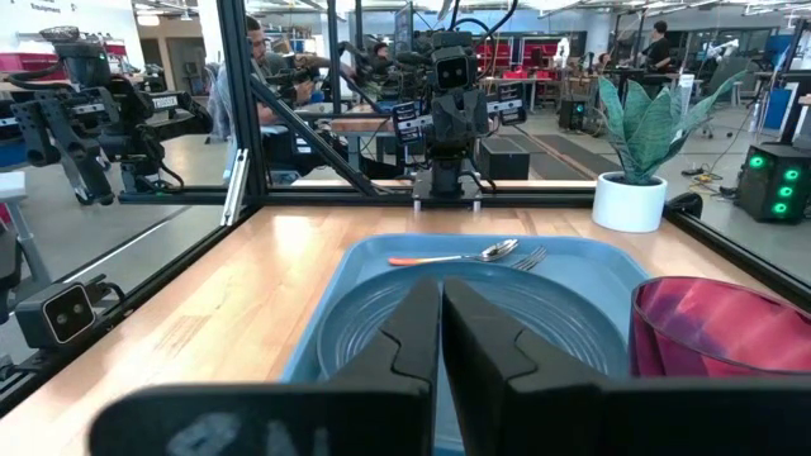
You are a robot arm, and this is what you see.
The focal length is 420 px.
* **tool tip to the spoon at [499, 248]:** 43.8 centimeters
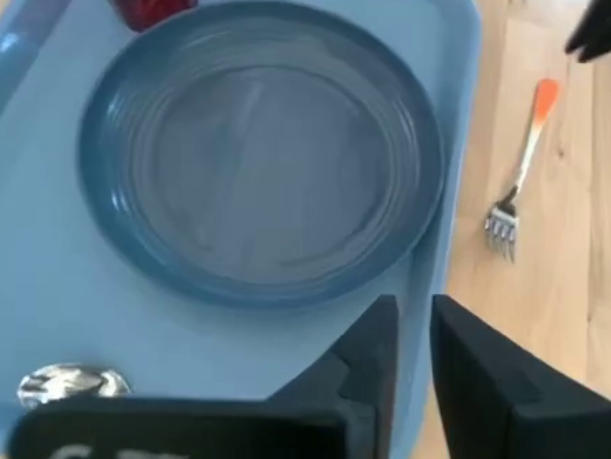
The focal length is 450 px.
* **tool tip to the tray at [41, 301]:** 26.8 centimeters
